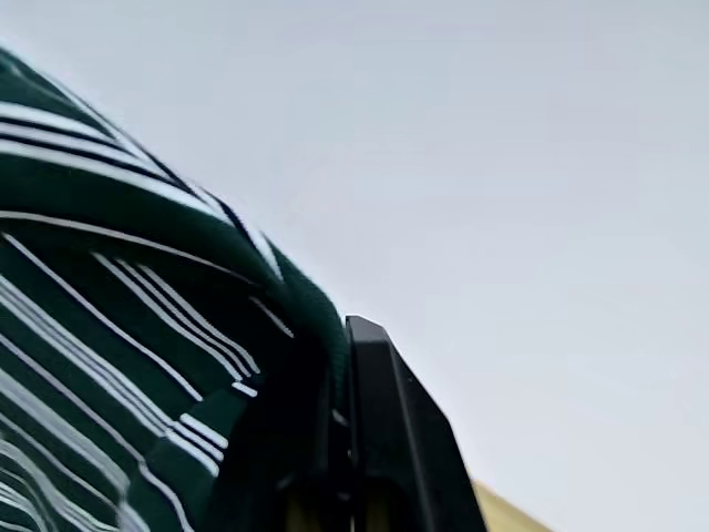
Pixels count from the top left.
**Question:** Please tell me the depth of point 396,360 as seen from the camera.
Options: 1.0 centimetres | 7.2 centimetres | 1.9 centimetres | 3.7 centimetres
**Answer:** 7.2 centimetres

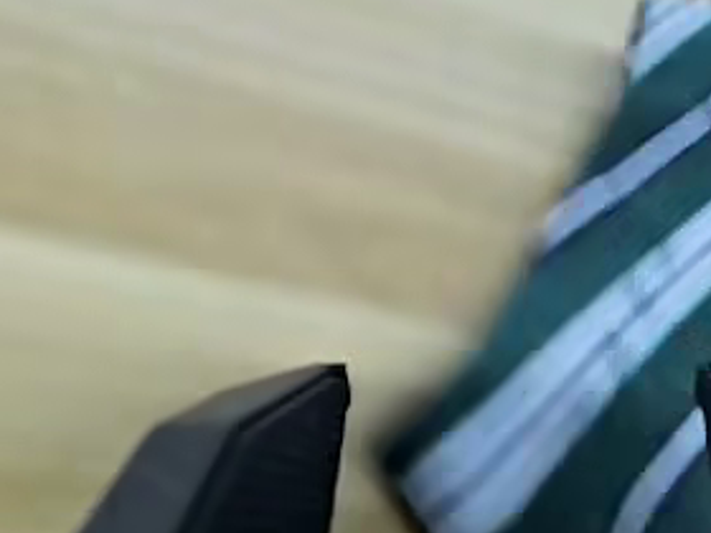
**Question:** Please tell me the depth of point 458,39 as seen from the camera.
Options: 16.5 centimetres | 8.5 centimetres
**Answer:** 16.5 centimetres

